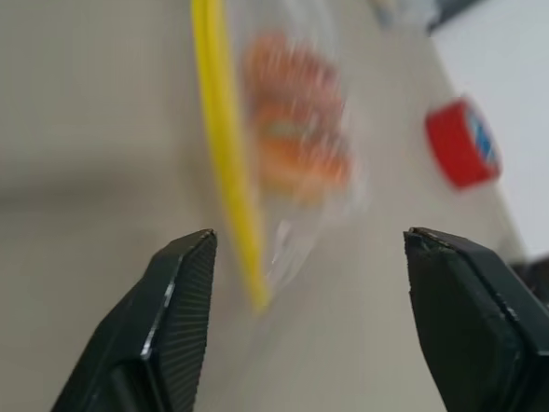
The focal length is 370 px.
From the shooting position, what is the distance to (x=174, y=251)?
7.7cm

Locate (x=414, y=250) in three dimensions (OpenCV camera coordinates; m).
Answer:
(0.036, 0.011, 0.094)

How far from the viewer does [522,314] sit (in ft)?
0.190

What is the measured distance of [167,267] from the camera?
0.235 ft

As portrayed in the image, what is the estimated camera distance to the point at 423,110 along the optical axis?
1.499 feet

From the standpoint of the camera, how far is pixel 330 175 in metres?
0.190

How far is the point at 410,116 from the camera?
0.420m

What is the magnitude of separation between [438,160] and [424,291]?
375 millimetres

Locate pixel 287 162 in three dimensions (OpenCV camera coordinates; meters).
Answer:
(0.006, -0.021, 0.175)

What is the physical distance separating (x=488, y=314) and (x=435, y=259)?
2.0 centimetres

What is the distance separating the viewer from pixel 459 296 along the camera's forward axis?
0.067 meters

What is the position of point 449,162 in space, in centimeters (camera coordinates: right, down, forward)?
(20.1, -5.0, 41.4)

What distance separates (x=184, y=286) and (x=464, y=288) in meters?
0.053

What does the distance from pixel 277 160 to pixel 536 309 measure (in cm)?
12.8

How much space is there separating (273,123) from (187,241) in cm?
10.5

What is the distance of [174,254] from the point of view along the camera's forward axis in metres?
0.076

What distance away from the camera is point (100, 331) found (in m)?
0.061
